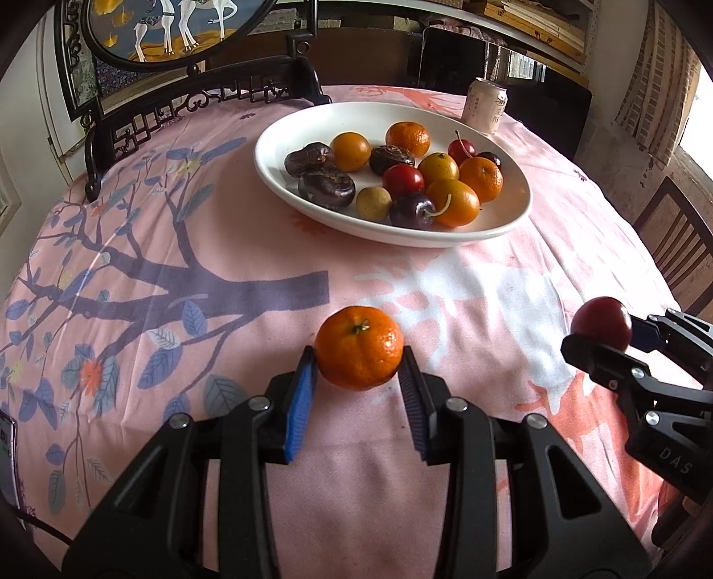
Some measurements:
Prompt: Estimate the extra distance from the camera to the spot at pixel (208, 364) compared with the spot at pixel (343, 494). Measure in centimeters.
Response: approx. 3.2 cm

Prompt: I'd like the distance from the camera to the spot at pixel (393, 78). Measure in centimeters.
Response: approx. 86.2 cm

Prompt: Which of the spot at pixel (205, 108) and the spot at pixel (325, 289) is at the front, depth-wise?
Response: the spot at pixel (325, 289)

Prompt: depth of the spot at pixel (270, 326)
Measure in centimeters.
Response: approx. 14.5 cm

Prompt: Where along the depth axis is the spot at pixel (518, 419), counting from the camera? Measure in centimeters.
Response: approx. 12.0 cm

